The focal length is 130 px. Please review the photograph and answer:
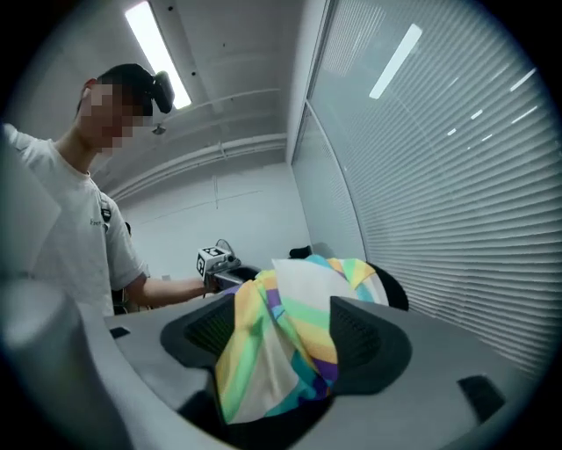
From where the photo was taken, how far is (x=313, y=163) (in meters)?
1.206

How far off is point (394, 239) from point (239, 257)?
6.257 ft

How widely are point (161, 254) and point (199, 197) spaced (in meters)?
1.264

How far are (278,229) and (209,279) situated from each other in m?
1.720

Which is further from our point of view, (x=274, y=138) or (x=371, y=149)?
(x=274, y=138)

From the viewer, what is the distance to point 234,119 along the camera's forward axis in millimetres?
1733

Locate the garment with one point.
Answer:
(282,352)

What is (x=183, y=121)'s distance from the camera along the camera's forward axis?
1543 millimetres

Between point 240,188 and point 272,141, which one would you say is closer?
point 272,141

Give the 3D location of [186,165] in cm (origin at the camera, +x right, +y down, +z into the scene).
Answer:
(-147.4, -95.1, 169.8)

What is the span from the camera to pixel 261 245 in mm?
1975

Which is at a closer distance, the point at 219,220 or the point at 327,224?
the point at 327,224

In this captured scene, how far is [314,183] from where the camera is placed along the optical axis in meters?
1.298

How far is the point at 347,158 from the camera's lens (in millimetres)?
727

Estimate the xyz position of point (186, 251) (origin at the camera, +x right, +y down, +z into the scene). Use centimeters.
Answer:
(-158.8, 41.8, 192.7)

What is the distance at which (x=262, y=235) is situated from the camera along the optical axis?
1.995 metres

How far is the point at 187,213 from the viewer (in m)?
2.022

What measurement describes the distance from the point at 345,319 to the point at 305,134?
5.105ft
